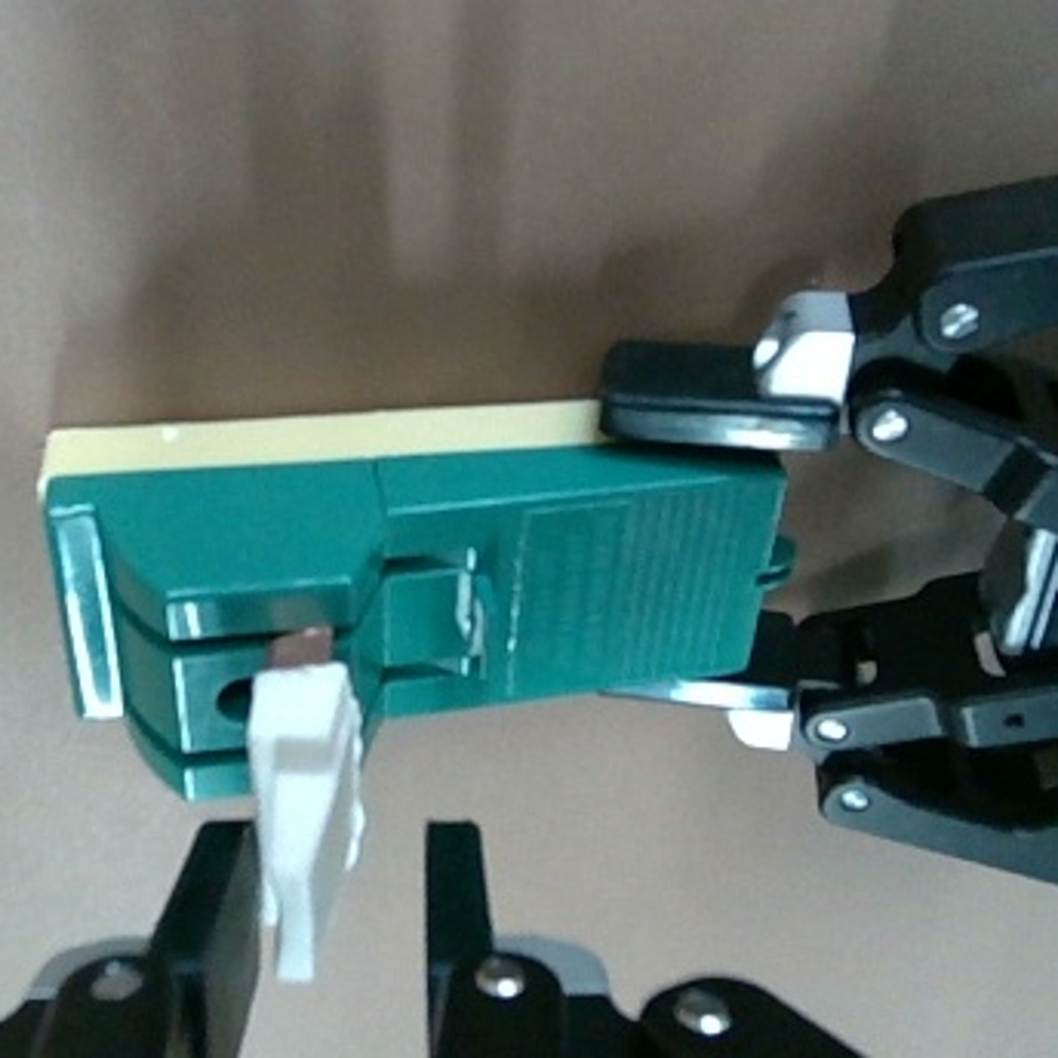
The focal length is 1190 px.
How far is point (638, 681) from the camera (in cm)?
20.9
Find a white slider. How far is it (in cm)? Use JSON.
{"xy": [306, 727], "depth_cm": 15.4}
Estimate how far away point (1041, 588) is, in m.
0.19
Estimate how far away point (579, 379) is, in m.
0.21
